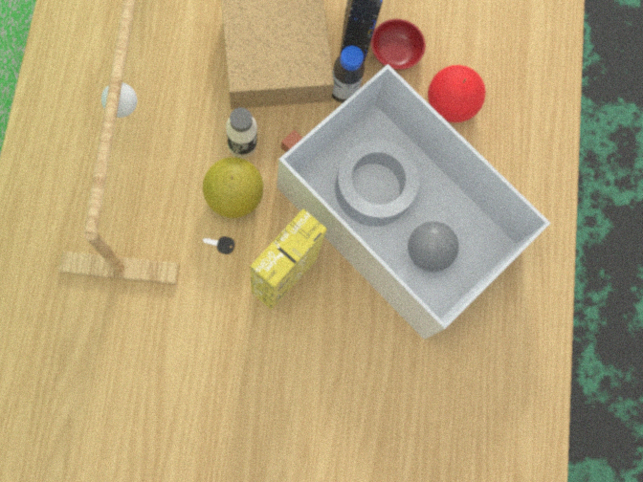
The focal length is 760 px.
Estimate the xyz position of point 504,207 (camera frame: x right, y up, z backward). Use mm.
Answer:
(251, 47, -1049)

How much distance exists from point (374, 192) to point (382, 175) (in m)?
0.03

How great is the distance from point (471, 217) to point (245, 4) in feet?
1.47

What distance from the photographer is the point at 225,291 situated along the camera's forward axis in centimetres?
105.6

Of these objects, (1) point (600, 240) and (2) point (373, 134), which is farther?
(1) point (600, 240)

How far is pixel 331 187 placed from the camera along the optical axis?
1.10 m

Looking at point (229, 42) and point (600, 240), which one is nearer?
point (229, 42)

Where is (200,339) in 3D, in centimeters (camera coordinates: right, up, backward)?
(-16.5, -13.5, -103.8)

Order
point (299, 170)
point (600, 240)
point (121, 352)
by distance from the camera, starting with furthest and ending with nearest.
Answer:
point (600, 240) > point (299, 170) > point (121, 352)

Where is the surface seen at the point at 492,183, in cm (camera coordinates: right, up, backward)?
(22.9, 7.8, -102.8)

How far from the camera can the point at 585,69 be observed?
2.16 m

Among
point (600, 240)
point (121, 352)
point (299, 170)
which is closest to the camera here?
point (121, 352)

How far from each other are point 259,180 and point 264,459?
14.67 inches

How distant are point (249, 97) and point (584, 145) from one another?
1.31 metres

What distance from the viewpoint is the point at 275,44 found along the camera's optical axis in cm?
108.6

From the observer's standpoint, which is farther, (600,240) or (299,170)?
(600,240)

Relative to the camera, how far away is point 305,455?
1.01 m

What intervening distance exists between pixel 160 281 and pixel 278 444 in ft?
0.89

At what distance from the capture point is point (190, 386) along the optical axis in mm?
1022

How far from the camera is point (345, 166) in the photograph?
106.0 cm

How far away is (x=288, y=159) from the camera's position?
3.283 ft

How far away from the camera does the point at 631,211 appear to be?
207.2 centimetres

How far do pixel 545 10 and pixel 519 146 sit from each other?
0.24m
